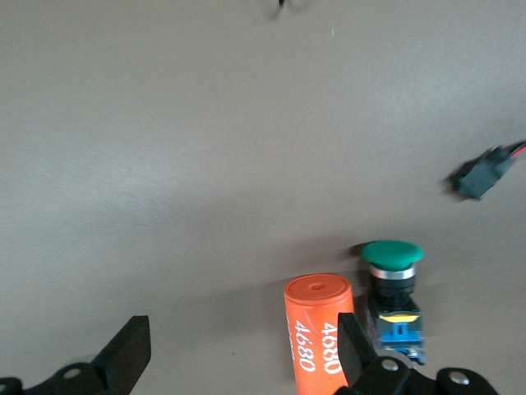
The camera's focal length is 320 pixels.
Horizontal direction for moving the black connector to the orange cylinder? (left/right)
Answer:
Left
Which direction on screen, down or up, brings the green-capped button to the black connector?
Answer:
Up
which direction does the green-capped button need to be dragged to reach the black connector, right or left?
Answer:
Right
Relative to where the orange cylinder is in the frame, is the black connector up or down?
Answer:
Up
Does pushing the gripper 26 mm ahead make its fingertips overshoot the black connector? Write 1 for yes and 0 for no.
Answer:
0
